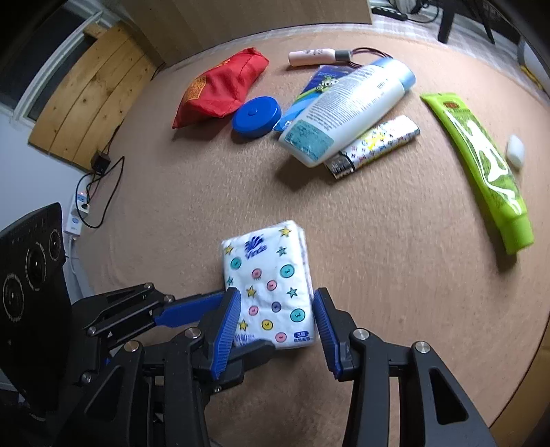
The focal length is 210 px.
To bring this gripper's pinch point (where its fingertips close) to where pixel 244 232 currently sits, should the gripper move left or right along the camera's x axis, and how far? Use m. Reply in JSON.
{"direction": "left", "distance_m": 0.026}

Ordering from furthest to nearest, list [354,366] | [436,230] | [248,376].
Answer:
[248,376], [436,230], [354,366]

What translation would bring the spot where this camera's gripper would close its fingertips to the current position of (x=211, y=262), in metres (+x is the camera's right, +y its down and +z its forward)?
(-0.056, -0.016, 0.046)

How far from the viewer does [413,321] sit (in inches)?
4.18

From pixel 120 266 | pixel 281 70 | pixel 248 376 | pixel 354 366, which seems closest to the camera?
pixel 354 366

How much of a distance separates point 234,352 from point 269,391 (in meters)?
0.073

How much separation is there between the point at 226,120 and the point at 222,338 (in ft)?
0.739

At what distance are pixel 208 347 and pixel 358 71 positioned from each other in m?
0.210

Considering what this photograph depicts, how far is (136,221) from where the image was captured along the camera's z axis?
0.243 metres

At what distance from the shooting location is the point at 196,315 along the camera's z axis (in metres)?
0.129

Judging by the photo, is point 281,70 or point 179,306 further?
point 281,70

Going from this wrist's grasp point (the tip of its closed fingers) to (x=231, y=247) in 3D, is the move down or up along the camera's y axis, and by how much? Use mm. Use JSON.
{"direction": "up", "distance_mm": 31}

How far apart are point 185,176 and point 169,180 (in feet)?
0.094

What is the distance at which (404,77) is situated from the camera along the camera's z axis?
0.118 meters

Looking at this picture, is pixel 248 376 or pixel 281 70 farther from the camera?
pixel 281 70

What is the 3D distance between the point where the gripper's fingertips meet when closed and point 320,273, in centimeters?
3.3

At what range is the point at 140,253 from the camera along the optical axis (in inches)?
8.87

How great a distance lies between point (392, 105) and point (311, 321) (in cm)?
17.4

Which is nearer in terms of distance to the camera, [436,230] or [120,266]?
[436,230]

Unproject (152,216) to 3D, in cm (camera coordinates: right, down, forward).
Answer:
(-15.1, -2.8, 22.8)

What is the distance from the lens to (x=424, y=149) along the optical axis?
0.401 ft

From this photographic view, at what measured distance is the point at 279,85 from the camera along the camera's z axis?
0.636ft

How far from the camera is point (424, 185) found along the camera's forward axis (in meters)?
0.119

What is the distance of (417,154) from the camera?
0.407 feet

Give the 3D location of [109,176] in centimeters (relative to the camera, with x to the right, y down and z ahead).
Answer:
(-36.4, -13.6, 34.5)

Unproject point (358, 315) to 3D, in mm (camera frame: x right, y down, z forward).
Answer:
(52, 49, 122)
